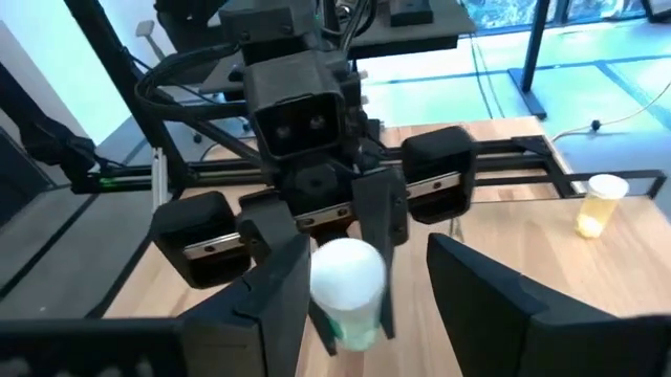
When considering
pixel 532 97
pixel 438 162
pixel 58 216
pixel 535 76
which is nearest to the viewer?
pixel 438 162

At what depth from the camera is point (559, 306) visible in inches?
2.41

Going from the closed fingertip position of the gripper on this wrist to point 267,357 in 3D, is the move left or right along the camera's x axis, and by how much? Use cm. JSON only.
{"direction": "left", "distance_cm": 2.4}

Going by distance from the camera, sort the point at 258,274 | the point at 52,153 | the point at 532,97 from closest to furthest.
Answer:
the point at 258,274 → the point at 52,153 → the point at 532,97

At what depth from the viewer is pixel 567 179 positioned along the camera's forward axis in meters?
0.571

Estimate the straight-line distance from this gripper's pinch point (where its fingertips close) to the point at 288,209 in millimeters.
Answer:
75

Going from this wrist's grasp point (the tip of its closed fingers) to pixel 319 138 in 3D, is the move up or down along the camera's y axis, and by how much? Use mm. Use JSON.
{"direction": "up", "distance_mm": 43}

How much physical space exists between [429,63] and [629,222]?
2942 millimetres

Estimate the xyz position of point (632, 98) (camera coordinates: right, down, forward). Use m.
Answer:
(1.863, -0.576, 2.155)

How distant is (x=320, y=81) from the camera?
160mm

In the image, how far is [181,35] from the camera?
236.1 cm

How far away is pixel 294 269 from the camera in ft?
0.258

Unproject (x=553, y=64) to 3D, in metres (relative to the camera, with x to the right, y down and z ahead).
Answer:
(1.646, -0.974, 2.629)

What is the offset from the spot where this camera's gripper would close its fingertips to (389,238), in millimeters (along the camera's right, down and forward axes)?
(12, 6, 56)

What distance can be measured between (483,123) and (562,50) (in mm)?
2696

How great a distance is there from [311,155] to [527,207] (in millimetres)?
292

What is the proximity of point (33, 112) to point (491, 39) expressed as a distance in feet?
11.366

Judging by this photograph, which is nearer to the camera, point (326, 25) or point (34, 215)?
point (326, 25)

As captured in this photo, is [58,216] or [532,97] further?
[532,97]

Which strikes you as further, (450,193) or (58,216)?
(58,216)

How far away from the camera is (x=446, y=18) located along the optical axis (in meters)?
0.904

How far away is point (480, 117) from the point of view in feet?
7.377

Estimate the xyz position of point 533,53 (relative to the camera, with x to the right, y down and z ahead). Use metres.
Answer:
(1.288, -0.912, 2.274)

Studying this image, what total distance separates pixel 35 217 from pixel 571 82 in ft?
12.128

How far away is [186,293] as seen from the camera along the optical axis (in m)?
0.524

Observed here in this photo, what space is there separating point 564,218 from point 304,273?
35.3 cm

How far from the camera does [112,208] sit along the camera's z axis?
6.674 feet
